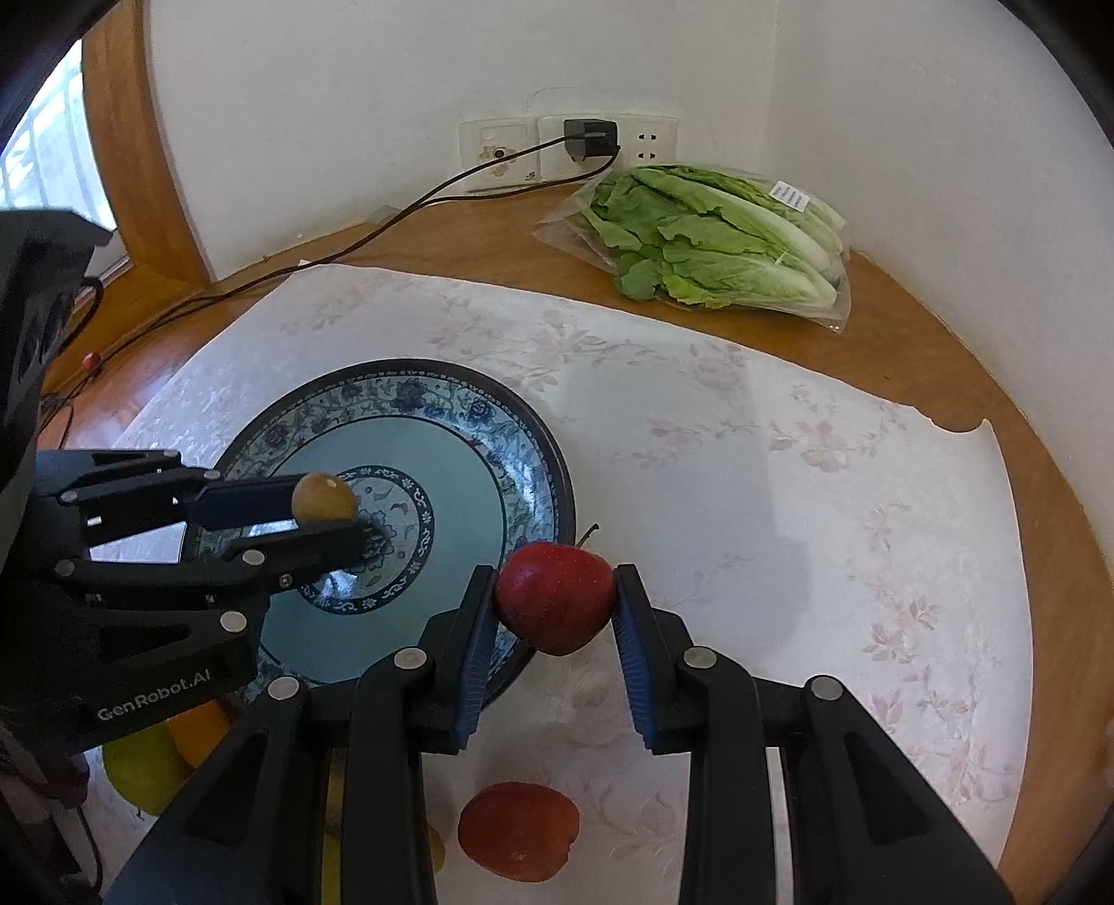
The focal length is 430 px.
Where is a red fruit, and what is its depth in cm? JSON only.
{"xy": [555, 592], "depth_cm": 10.0}
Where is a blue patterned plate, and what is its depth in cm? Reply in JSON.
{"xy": [458, 475], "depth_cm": 17.3}
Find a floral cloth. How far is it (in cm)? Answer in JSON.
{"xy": [814, 529], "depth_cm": 16.0}
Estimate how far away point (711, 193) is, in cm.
23.9
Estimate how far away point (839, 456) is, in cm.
18.3
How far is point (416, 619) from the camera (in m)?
0.138
